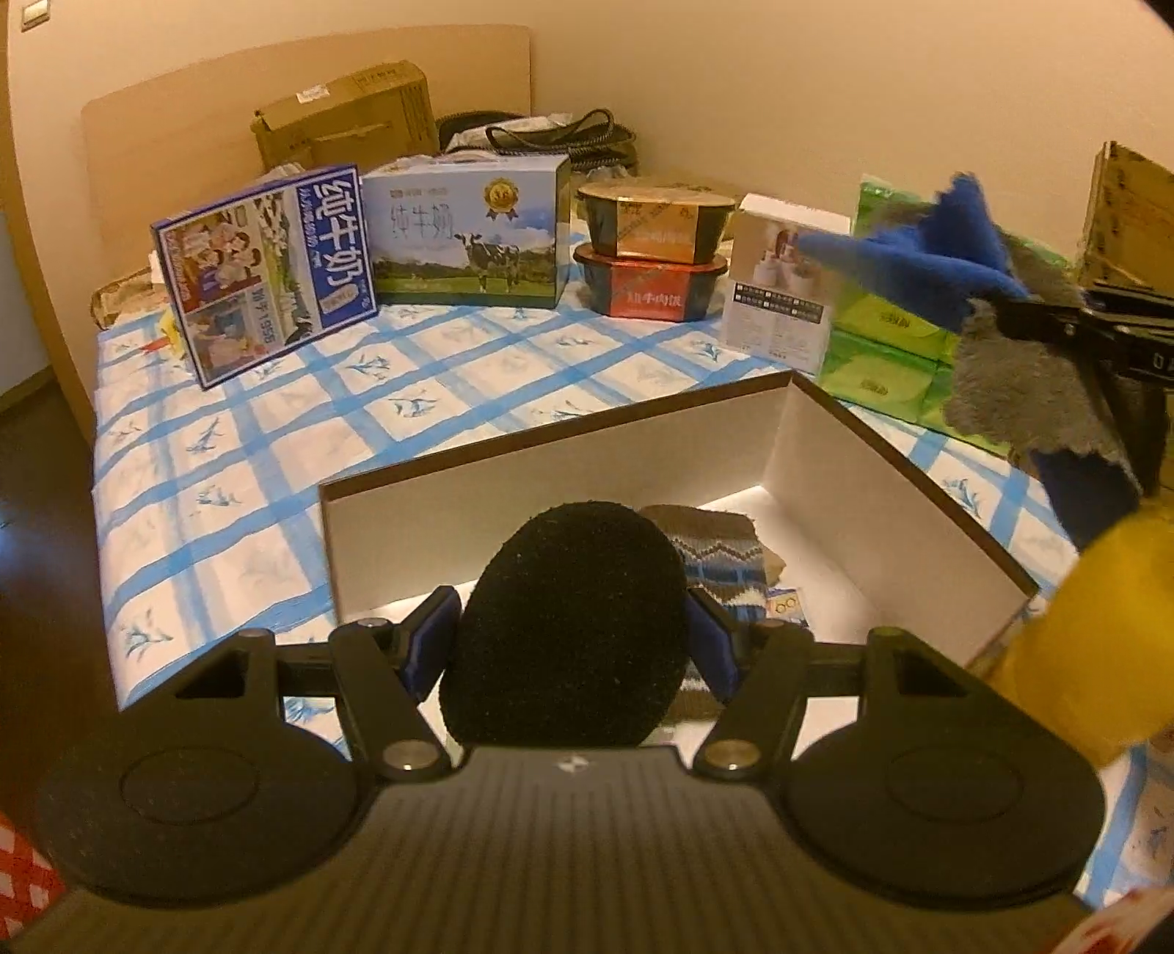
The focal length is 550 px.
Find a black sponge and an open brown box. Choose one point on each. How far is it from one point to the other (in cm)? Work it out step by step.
Black sponge: at (569, 624), depth: about 13.3 cm
Open brown box: at (557, 448), depth: about 33.3 cm
Difference across the image: about 5.1 cm
Depth difference = 33.3 - 13.3 = 20.0 cm
Total distance = sqrt(difference across the image^2 + depth difference^2) = sqrt(5.1^2 + 20.0^2) = 20.6 cm
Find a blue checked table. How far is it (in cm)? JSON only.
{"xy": [219, 456], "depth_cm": 48.0}
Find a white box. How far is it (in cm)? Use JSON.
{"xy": [785, 287], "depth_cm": 57.8}
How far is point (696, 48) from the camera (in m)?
1.019
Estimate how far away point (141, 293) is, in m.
0.870
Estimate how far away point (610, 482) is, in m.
0.372
